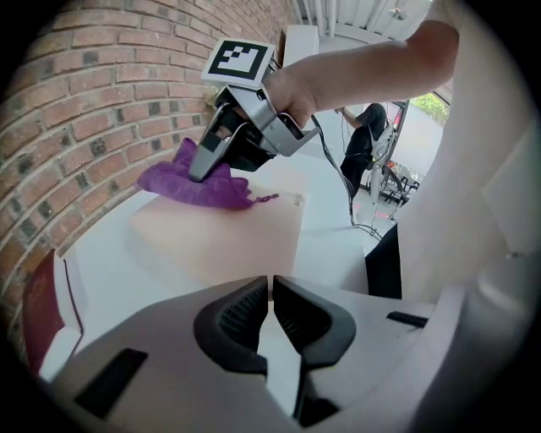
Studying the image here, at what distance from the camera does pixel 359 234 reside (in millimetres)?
261

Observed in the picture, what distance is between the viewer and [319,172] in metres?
0.56

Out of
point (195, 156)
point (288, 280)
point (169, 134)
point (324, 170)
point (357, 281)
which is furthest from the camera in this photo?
point (324, 170)

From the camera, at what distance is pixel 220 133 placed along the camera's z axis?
0.13m

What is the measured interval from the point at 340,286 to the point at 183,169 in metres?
0.29

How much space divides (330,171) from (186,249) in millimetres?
664

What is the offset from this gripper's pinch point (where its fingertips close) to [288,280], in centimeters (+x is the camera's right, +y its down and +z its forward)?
(0.6, -0.1, -1.3)

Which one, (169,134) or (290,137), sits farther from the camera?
(169,134)

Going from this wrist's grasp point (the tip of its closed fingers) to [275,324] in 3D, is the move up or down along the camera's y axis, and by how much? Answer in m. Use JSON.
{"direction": "down", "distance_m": 0.079}

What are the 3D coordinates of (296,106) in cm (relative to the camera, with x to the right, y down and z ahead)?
(3.1, -13.7, 13.0)

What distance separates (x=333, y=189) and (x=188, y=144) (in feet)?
1.44

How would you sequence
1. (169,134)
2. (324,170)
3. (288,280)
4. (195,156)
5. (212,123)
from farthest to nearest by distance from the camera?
(324,170) > (169,134) > (195,156) > (212,123) > (288,280)

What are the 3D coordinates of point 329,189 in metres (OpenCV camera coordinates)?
(0.201, -0.093, 0.420)

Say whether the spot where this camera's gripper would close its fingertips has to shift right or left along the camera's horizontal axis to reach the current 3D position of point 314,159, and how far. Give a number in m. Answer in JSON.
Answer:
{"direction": "right", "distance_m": 0.262}

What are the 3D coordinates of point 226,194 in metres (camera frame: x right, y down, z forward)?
(-0.067, -0.032, 0.181)

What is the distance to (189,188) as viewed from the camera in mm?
166

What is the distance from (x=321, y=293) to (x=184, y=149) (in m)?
0.23

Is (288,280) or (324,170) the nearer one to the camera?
(288,280)

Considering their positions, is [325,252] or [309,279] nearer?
[309,279]

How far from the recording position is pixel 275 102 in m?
0.12

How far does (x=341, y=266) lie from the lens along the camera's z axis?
19.7 cm

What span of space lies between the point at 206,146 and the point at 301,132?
121 millimetres

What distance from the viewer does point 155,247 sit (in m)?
0.18

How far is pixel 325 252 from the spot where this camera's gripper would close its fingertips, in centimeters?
14.2

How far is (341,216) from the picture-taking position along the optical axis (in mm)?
306

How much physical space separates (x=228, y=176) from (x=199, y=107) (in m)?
0.51

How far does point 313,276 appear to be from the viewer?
0.18 meters
